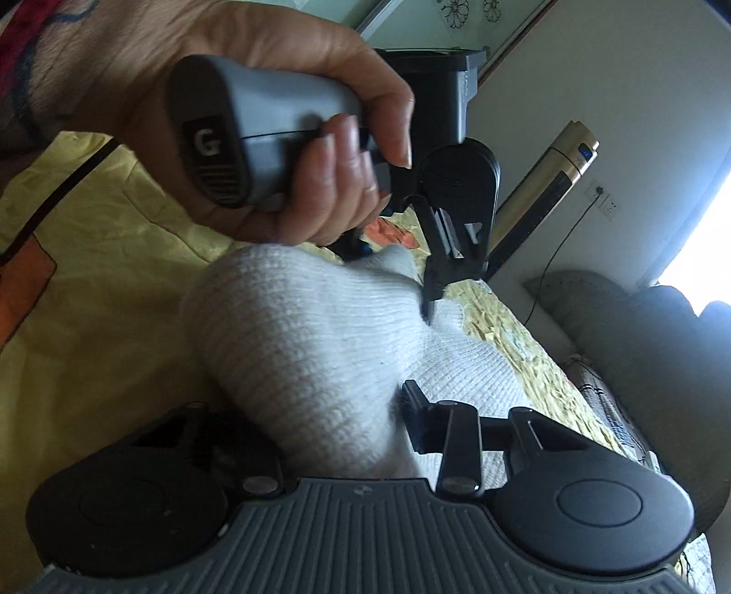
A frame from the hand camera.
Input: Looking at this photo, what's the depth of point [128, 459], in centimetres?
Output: Roughly 5 centimetres from the viewpoint.
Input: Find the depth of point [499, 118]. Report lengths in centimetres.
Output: The camera is 122 centimetres from point [499, 118].
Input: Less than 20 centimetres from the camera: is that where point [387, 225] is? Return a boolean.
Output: false
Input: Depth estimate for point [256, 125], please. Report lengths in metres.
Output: The camera is 0.07 metres from point [256, 125].
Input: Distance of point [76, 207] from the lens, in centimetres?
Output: Roughly 12 centimetres from the viewpoint.
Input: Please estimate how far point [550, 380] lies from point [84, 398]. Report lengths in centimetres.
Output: Straight line: 58 centimetres.
